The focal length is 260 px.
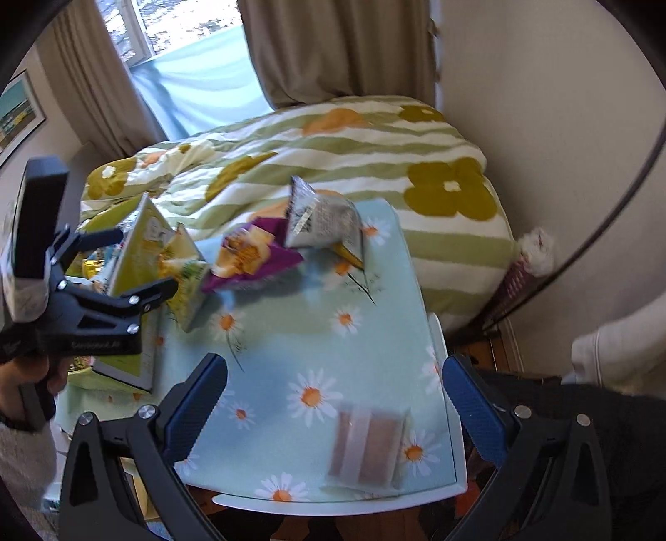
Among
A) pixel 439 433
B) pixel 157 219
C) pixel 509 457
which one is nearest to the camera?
pixel 509 457

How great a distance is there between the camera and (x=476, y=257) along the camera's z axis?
0.549 meters

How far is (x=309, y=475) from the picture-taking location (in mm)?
219

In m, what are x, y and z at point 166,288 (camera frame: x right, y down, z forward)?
(-0.126, 0.004, 0.162)

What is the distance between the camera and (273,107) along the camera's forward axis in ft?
3.779

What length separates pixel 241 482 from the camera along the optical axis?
21.7 cm

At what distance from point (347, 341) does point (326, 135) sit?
764 mm

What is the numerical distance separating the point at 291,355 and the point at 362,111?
40.38 inches

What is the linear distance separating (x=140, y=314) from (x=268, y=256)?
0.173 metres

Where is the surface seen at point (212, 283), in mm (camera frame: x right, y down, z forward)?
(-155, 0, 300)

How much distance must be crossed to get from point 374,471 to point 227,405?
0.190m

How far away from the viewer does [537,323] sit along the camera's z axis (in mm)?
696

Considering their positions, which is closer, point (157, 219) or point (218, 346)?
point (218, 346)

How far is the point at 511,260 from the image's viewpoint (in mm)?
562

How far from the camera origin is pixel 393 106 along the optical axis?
91.1 cm

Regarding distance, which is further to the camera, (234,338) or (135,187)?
(135,187)

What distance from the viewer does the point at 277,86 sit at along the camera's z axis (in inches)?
40.18
